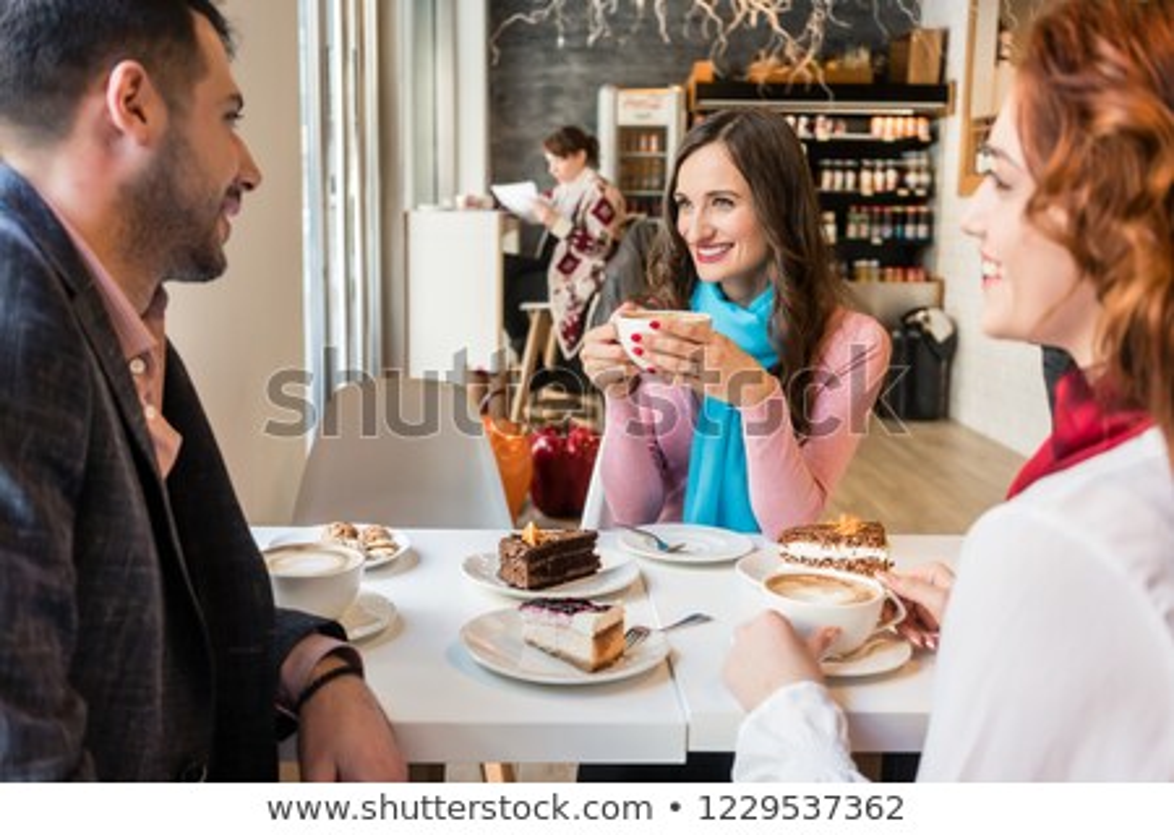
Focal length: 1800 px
- What's the camera-distance offset of the white saucer @ 543,666 beyond the red neck scarf @ 1081,431?
A: 0.36 m B: 0.20 m C: 0.11 m
- A
- Please report the distance between the lens and the layered cake slice @ 838,546.
A: 2.05 m B: 3.13 m
- A
- farther from camera: point 134,708 or the white coffee cup @ 833,604?
A: the white coffee cup @ 833,604 B: point 134,708
- A
- Can you tell me which is farther away, point 716,356 or point 217,129?
A: point 217,129 B: point 716,356
- B
- Need depth of the white table @ 606,711 from the camera.
A: 0.77 m B: 3.67 m C: 1.68 m D: 8.00 m
- C
- More than 1 m between the camera and point 194,220?
A: No B: Yes
- B
- In the actual world, the red neck scarf @ 1081,431 is how far from the white coffee cup @ 833,604?
A: 0.21 m B: 0.46 m C: 0.31 m
- B
